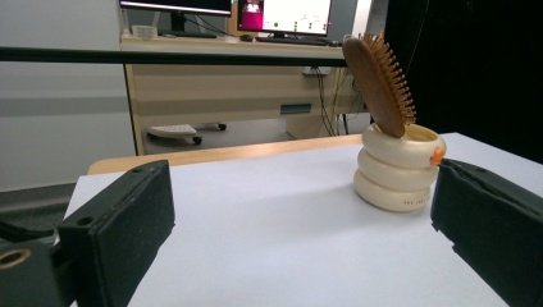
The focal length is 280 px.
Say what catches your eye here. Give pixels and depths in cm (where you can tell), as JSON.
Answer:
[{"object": "brown wooden hairbrush", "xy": [379, 83], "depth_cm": 29.5}, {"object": "cream ringed cup", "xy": [398, 173], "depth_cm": 33.9}, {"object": "desk", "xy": [224, 70]}]

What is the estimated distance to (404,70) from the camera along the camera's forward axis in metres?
1.456

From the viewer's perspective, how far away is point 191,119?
1502mm

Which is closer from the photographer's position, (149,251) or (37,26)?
(149,251)

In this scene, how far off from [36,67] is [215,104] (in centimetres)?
76.4

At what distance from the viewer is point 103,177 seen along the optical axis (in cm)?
39.0

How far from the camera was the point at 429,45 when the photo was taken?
4.624 feet

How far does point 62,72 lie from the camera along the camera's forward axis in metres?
1.154

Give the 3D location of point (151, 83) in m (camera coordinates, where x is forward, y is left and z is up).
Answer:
(1.340, 0.583, 0.338)

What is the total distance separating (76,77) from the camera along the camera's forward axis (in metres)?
1.180

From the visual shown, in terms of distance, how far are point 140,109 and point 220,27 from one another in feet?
2.721

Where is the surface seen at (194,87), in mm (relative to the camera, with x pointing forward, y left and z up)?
(1429, 402, 340)

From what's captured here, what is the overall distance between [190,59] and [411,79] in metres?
1.129

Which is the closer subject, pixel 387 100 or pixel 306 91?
pixel 387 100

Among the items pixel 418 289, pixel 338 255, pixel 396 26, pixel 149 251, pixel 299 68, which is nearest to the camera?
pixel 149 251

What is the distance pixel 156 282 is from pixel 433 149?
12.81 inches

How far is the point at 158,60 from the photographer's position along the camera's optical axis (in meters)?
1.007

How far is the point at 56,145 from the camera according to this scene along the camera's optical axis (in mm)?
1258
